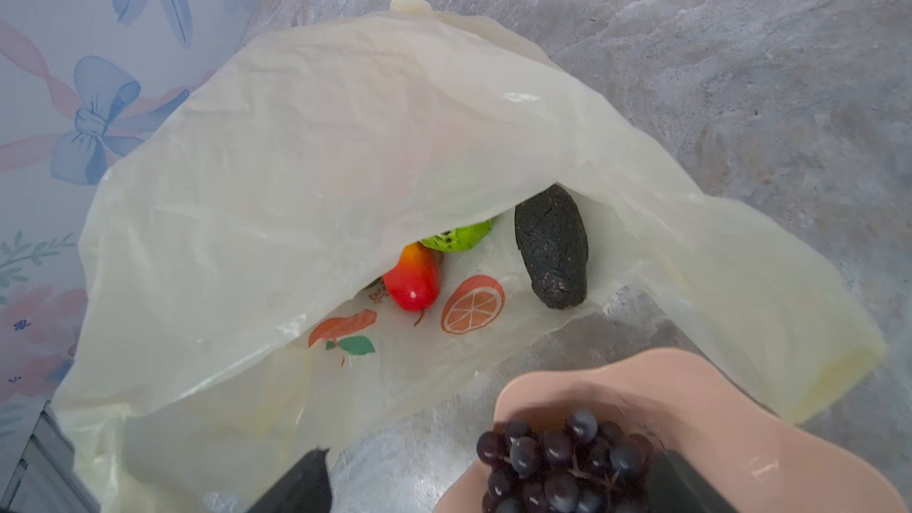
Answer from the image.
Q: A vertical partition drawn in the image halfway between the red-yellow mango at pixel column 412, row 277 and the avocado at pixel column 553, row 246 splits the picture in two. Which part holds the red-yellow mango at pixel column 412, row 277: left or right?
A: Left
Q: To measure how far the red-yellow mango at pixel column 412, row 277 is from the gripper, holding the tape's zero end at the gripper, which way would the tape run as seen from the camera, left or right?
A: Left
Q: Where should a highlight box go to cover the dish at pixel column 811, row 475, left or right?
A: Right
